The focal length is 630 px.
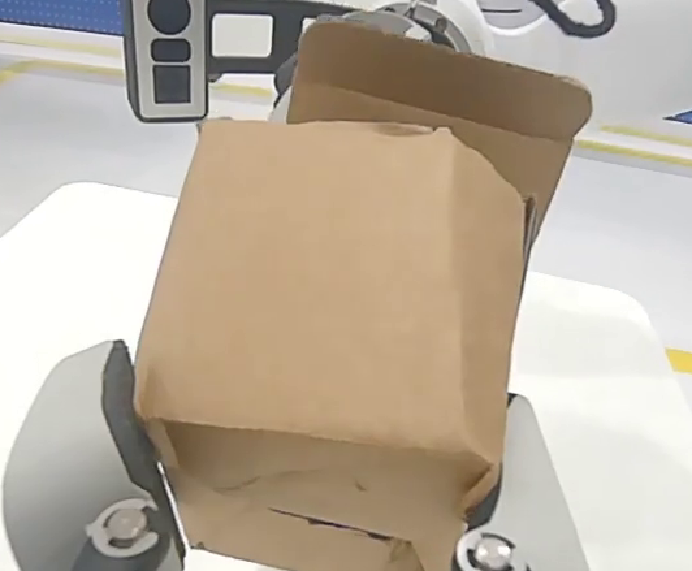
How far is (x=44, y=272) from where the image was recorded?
0.509 m

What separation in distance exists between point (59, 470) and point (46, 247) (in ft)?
1.649

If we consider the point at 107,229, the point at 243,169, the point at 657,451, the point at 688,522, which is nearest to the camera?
the point at 243,169

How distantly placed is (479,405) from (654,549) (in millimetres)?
343

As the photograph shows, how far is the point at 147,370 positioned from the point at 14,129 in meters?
2.587

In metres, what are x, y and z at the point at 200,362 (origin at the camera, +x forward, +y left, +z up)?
(0.107, 0.025, -0.013)

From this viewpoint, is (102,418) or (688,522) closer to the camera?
(102,418)

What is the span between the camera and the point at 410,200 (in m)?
0.123

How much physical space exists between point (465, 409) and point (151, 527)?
0.052 metres

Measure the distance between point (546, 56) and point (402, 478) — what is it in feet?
0.936

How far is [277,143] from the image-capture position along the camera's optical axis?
0.434 feet

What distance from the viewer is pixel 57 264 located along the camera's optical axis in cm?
52.2

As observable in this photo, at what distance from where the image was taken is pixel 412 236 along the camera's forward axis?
11.9cm

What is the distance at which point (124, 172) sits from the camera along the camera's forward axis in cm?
213.5

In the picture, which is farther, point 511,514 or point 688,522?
point 688,522

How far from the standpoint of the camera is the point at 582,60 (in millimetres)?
333

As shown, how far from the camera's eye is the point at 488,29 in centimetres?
32.2

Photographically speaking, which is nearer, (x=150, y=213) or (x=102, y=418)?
(x=102, y=418)

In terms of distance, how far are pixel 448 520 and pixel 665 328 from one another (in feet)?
6.084

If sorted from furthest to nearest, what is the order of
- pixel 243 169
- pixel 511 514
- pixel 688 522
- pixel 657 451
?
pixel 657 451 → pixel 688 522 → pixel 243 169 → pixel 511 514

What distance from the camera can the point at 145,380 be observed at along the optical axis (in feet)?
0.347

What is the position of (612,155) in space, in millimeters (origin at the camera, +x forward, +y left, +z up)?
(2842, -1136, 547)

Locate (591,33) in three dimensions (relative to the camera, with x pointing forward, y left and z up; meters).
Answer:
(0.289, -0.104, 0.106)
